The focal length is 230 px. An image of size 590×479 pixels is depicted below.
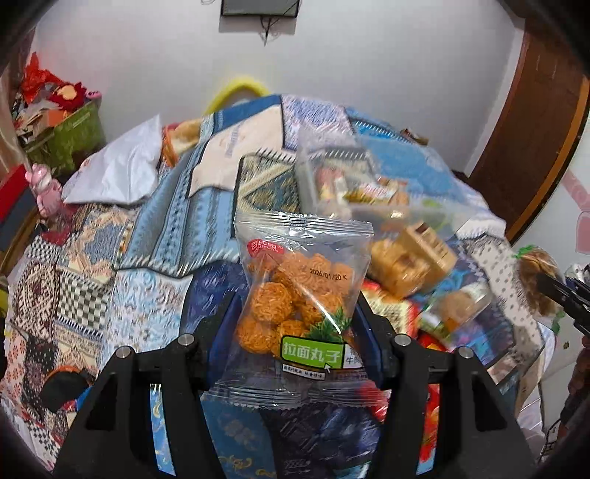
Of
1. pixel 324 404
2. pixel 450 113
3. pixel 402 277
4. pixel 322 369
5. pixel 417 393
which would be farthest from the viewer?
pixel 450 113

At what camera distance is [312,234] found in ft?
0.399

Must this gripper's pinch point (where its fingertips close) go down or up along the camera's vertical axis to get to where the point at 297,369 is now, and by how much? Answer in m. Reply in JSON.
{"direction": "down", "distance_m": 0.018}

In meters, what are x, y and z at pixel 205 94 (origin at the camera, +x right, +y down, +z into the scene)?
(-0.524, -0.839, 1.054)

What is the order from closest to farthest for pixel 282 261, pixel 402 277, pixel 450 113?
pixel 282 261
pixel 402 277
pixel 450 113

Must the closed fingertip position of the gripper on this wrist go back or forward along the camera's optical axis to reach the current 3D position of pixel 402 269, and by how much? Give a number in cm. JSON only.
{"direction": "forward", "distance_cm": 7.4}

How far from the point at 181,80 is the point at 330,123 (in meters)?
1.083

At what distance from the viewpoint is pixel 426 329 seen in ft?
0.597

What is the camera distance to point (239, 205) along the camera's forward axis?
0.323 meters

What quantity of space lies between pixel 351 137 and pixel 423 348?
1.522 ft

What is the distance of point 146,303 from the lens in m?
0.211

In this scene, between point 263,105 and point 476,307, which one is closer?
point 476,307

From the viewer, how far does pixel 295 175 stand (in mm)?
372

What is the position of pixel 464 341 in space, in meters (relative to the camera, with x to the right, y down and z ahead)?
(0.191, 0.117, 0.184)

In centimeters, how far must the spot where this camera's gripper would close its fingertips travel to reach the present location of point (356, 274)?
4.1

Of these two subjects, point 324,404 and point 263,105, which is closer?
point 324,404

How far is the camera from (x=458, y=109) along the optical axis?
1261 millimetres

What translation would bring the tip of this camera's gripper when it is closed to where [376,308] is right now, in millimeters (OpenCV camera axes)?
(73, 30, 60)

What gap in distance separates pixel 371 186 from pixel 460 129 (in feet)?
6.281

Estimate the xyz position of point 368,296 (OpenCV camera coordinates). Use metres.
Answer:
(0.069, 0.056, 0.203)

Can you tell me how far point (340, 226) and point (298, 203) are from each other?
0.205 m

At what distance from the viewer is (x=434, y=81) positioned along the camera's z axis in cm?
109.1

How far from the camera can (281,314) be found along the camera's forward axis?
9.3cm

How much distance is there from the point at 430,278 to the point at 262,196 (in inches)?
10.25

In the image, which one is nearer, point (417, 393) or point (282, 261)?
point (417, 393)

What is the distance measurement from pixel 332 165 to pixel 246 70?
1.073 m

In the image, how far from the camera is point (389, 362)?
65mm
